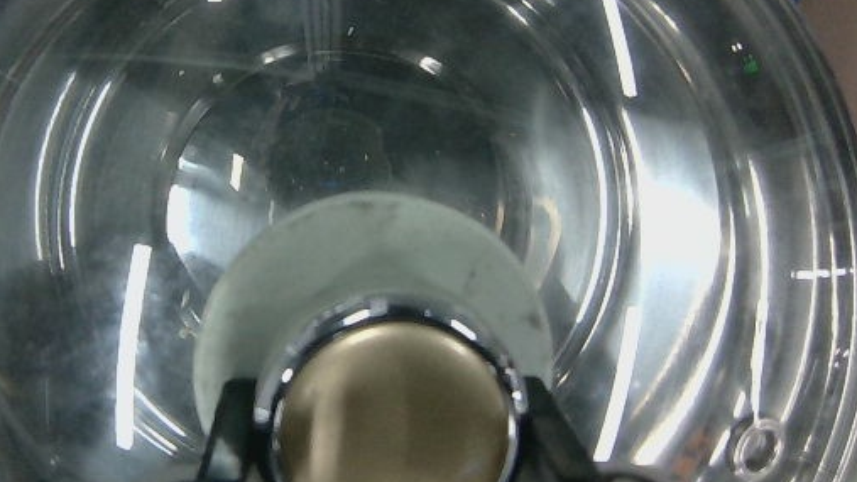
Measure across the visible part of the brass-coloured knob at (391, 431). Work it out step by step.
Real size: about 4.2 cm
Opposite edges: (276, 431), (518, 431)
Size in the image = 518 - 276 = 242 px
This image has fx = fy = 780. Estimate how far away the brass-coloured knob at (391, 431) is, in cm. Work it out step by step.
Distance = focal length * real size / size in the image = 780 * 4.2 / 242 = 13.5 cm
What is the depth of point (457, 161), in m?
0.27
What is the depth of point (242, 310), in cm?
16.3
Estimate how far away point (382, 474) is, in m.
0.14
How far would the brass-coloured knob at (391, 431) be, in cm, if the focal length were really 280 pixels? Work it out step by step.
Distance = focal length * real size / size in the image = 280 * 4.2 / 242 = 4.9 cm
